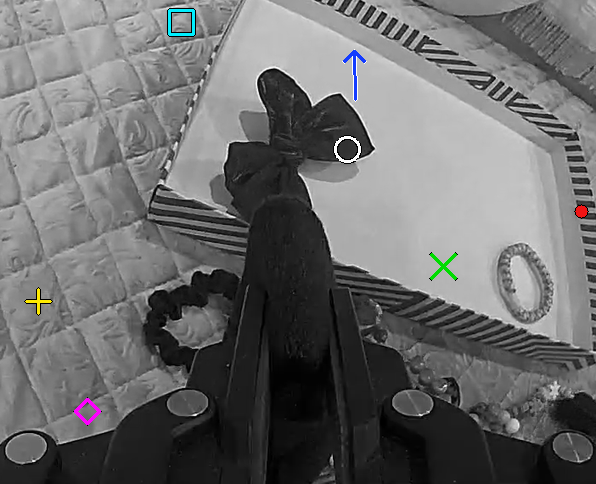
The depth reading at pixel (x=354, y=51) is 40 centimeters.
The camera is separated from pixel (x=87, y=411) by 21 centimeters.
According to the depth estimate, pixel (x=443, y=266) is 34 centimeters from the camera.
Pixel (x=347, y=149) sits 32 centimeters from the camera.
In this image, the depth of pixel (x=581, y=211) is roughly 41 centimeters.
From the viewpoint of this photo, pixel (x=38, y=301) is 22 centimeters away.
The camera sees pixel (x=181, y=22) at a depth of 34 centimeters.
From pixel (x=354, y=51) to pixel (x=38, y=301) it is 30 centimeters.
